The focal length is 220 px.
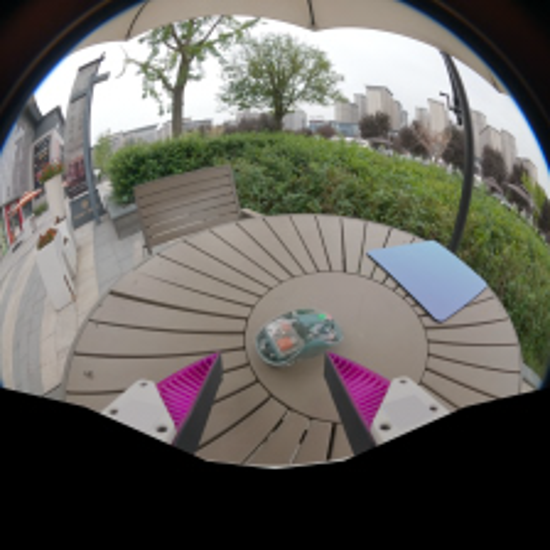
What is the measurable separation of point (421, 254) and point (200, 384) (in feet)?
1.593

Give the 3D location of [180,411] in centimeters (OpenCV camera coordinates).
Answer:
(-4.5, 6.5, 7.9)

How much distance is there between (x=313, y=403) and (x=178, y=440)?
15.3 centimetres

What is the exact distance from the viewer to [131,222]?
7.623ft

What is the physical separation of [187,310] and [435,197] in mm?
1681

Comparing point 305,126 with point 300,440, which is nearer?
point 300,440

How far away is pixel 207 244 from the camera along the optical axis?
45.1cm

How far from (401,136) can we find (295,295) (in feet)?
19.561

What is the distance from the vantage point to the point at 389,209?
57.46 inches

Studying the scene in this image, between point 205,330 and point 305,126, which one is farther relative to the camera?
point 305,126

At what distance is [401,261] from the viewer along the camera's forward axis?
14.76 inches

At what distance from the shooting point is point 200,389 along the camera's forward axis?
0.098 metres

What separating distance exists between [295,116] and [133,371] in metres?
6.405

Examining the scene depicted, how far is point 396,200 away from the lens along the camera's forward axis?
1.375m

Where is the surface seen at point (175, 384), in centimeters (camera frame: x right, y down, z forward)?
(-5.8, 6.3, 10.2)

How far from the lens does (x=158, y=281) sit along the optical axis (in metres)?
0.338

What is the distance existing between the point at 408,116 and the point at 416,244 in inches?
230.59

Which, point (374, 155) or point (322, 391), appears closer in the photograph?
point (322, 391)

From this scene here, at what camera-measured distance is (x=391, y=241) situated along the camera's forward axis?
45.7 cm

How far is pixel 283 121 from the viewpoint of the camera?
477.2 cm

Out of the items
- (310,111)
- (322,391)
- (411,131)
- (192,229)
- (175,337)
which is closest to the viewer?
(322,391)

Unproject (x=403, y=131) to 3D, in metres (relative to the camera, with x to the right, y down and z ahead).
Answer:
(3.282, -3.648, 3.763)

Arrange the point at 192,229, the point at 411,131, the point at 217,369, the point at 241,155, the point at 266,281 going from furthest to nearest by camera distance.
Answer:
the point at 411,131
the point at 241,155
the point at 192,229
the point at 266,281
the point at 217,369
